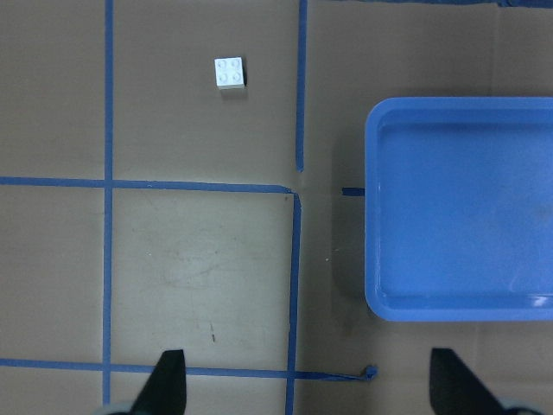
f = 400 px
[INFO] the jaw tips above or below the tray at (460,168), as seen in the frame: Below.
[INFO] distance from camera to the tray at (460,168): 505 mm.
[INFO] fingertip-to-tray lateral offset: Right: 213 mm.
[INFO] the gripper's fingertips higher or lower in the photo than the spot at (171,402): Higher.
